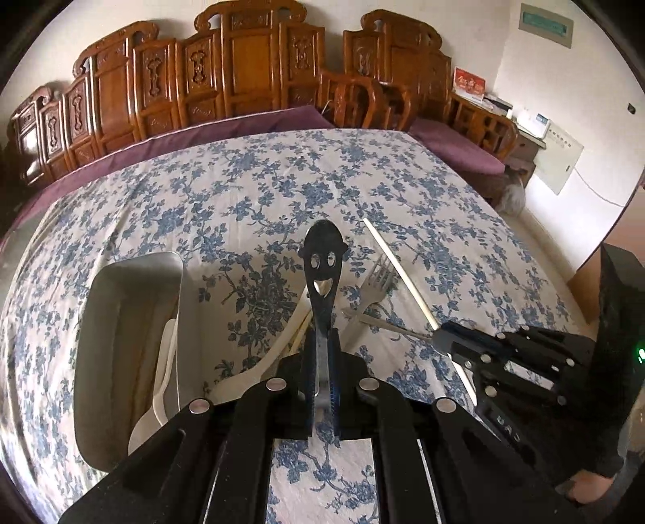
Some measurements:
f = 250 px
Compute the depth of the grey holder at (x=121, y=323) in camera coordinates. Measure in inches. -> Approx. 8.3 in.
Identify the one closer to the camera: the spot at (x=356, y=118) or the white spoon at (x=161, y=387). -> The white spoon at (x=161, y=387).
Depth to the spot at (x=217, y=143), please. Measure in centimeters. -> Approx. 48.3 cm.
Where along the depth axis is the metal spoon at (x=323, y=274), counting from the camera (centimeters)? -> Approx. 15.1 cm.
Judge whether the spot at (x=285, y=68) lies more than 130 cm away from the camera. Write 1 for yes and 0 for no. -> 0
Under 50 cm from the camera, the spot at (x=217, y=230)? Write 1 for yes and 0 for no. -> 1
